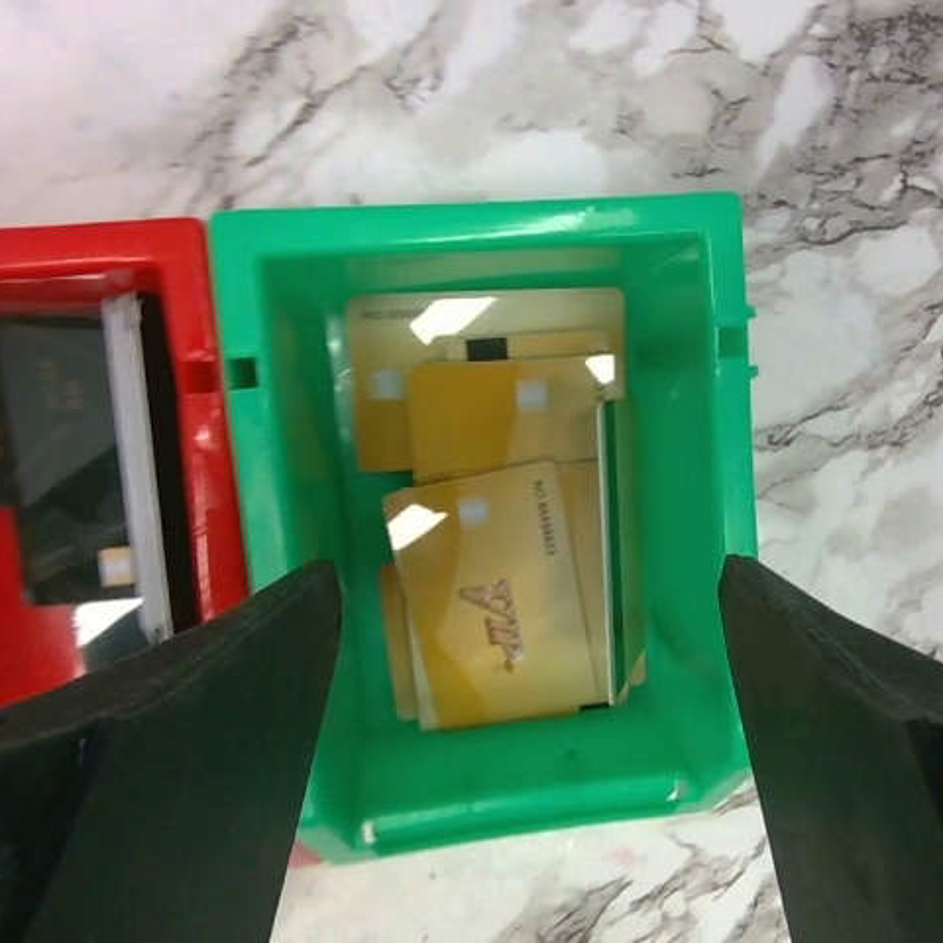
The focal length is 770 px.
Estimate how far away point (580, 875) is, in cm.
27.6
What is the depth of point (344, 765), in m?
0.22
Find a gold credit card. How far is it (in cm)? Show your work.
Position in the image: (482, 541)
Edges: (409, 614), (577, 583)
Apparent size = √((577 − 409)² + (614 − 583)²) = 171 px
Physical size ≈ 5.5 cm
Distance = focal length × physical size ÷ apparent size = 770 × 5.5 ÷ 171 = 24.8 cm
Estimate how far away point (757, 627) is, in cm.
12.2
